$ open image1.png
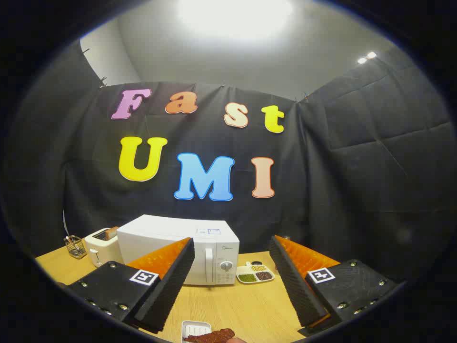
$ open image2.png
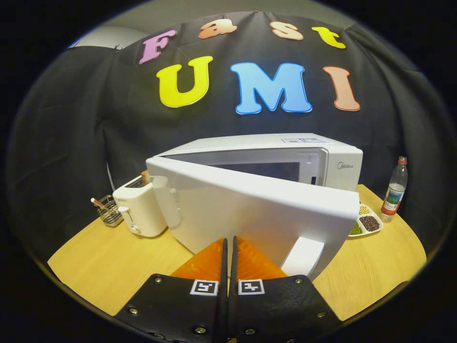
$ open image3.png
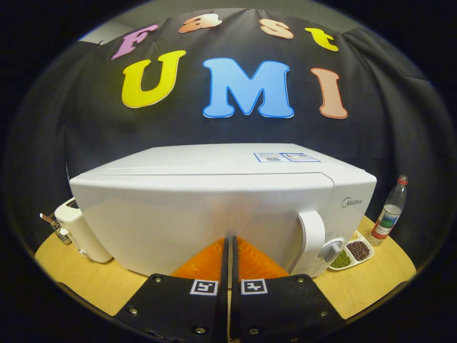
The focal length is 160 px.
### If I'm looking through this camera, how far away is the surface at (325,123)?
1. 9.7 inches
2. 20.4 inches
2.

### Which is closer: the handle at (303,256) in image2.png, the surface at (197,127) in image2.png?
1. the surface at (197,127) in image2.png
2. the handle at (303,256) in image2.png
2.

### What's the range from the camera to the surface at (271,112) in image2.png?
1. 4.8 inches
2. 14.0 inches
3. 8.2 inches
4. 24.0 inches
4.

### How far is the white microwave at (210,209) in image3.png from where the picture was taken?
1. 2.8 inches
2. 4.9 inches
2.

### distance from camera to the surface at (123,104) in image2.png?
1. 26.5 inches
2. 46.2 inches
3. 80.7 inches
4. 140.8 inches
1.

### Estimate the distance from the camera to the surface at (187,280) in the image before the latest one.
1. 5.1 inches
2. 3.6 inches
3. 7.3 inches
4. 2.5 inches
4.

